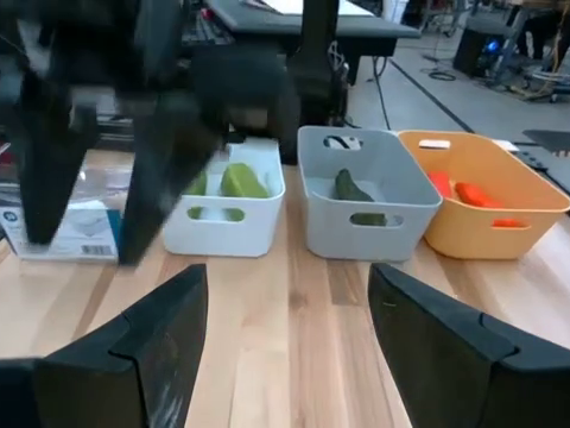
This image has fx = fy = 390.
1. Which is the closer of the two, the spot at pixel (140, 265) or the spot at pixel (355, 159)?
The spot at pixel (140, 265) sits closer.
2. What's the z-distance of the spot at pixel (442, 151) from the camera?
Maybe 59.1 centimeters.
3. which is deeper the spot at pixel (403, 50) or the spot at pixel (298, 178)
Farther: the spot at pixel (403, 50)
